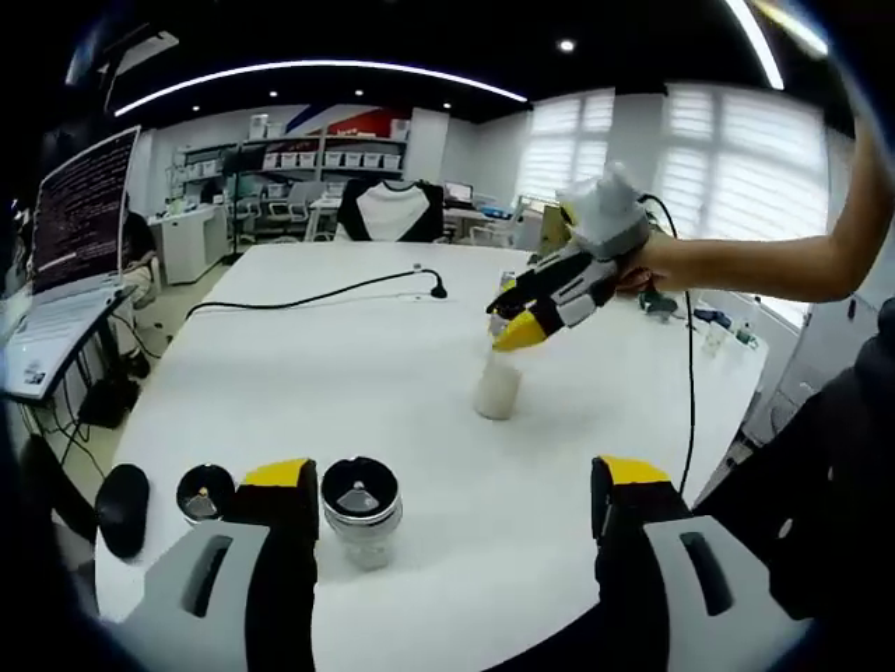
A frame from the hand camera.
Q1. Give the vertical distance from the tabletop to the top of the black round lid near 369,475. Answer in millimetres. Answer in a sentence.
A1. Its top is 89mm up.

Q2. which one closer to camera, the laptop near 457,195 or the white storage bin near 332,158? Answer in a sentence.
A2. The laptop sits closer.

